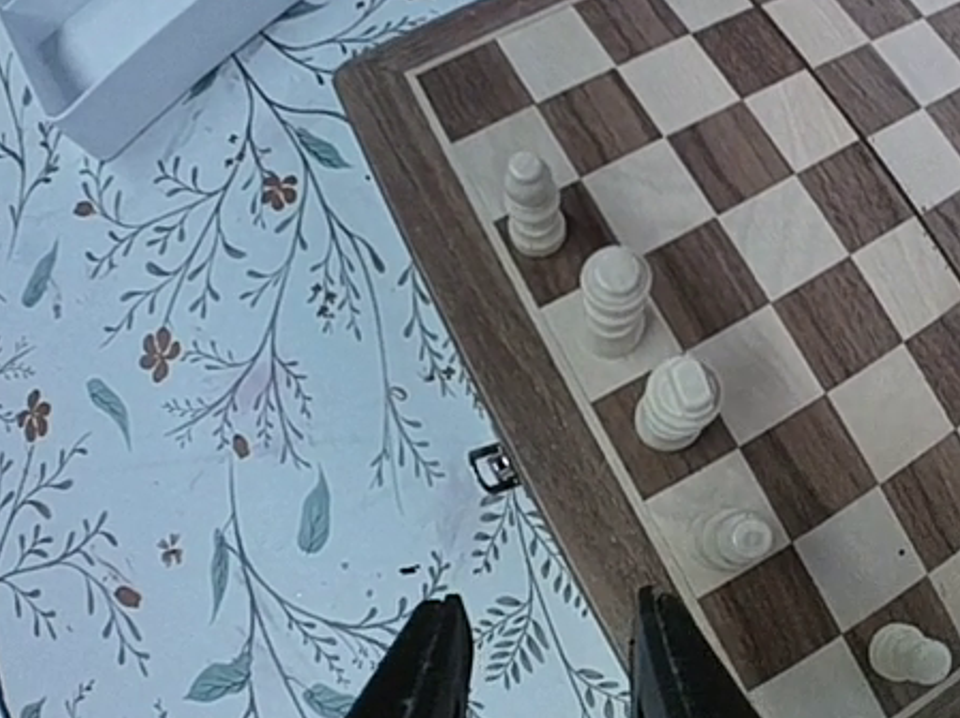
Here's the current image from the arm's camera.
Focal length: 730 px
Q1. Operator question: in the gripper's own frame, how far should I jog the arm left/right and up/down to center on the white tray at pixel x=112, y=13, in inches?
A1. Left 8.0 in / up 2.6 in.

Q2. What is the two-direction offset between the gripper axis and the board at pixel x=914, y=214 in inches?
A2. Right 4.6 in / up 0.4 in.

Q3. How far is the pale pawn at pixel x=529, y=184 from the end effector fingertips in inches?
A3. Roughly 4.3 in.

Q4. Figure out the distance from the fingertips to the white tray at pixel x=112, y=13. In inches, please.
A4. Roughly 13.1 in.

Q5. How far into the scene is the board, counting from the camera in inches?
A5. Roughly 8.2 in.

